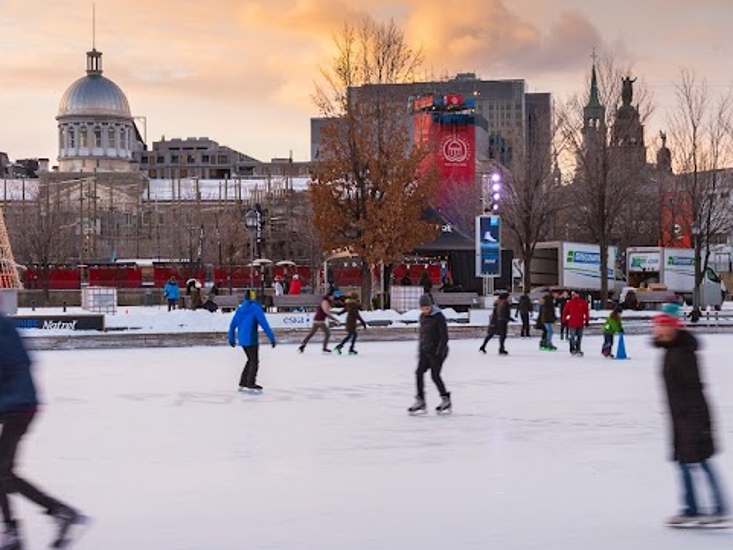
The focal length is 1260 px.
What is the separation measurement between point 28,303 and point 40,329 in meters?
24.0

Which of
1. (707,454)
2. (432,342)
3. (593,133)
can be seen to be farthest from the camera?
(593,133)

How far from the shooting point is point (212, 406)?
56.8 feet

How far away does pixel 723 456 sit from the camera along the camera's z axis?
1159 cm

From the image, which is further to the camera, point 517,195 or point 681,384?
point 517,195

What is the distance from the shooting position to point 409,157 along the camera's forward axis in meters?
46.4

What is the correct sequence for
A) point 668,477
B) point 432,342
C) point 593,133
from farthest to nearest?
point 593,133 > point 432,342 > point 668,477

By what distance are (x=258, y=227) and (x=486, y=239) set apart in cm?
1544

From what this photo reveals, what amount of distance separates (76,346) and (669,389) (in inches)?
1021

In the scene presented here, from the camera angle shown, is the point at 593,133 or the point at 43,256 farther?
the point at 43,256

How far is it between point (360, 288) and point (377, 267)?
12.7 ft

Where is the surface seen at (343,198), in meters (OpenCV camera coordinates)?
(-0.82, -2.80, 46.36)

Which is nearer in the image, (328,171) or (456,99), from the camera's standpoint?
(328,171)

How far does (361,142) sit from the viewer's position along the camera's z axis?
45.3m

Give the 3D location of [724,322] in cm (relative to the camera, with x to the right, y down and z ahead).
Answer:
(1167, 156, 4025)

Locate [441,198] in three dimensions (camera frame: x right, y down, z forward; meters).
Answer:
(3.58, -3.65, 60.03)

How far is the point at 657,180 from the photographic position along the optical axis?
213ft

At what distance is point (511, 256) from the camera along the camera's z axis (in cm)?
5192

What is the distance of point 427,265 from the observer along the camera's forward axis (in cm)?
5481

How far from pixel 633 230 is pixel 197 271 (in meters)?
24.9

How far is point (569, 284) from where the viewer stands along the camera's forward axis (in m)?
54.0

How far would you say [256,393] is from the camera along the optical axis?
18858 mm

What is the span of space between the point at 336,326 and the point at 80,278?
114 ft
